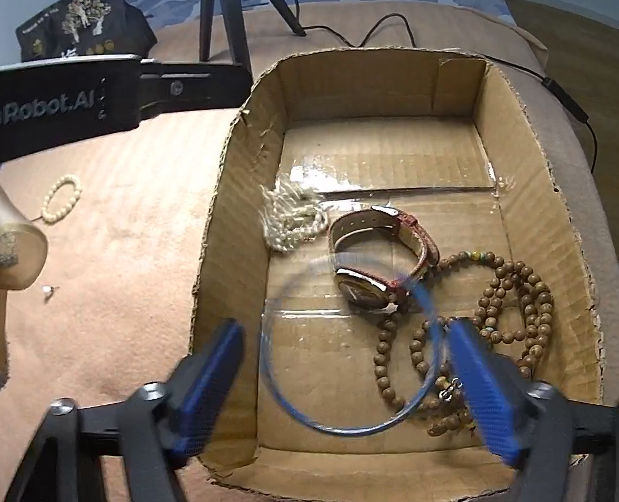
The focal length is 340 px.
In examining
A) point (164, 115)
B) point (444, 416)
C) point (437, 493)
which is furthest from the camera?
point (164, 115)

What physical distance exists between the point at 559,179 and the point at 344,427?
0.243 meters

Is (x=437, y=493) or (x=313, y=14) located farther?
(x=313, y=14)

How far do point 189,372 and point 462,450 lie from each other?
140mm

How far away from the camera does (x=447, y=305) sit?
0.180 metres

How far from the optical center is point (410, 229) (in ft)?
0.616

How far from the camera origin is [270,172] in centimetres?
23.0

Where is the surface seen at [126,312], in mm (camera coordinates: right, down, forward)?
(-131, 45, 217)

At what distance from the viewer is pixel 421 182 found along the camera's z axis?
8.55 inches

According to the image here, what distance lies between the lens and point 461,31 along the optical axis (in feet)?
1.053

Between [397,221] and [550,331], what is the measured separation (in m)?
0.108

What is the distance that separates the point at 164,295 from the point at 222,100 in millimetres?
148

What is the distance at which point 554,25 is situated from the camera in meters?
0.884

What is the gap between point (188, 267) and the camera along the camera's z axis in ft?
0.738

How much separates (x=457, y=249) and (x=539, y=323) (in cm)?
7.0

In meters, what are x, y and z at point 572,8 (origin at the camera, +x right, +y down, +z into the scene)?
(1.193, -1.131, 0.920)

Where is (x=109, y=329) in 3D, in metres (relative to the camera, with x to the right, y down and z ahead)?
(-0.145, 0.057, 0.213)

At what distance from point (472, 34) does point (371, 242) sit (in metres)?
0.319

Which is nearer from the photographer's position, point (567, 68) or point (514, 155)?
point (514, 155)

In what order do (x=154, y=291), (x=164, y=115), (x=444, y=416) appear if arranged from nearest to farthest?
(x=444, y=416) < (x=154, y=291) < (x=164, y=115)

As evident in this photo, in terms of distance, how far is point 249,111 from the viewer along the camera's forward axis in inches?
7.90

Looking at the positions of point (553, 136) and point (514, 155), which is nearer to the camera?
point (514, 155)

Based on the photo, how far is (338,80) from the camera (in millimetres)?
231
